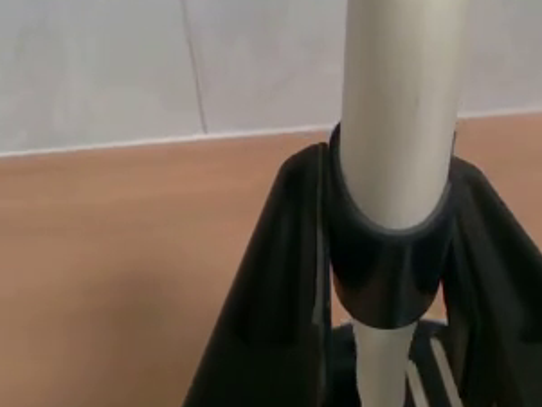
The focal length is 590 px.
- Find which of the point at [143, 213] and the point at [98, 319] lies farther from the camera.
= point at [143, 213]
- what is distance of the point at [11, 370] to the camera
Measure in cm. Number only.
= 46.5
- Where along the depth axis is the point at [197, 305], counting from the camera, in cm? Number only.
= 50.2
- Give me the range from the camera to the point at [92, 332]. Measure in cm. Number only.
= 48.6
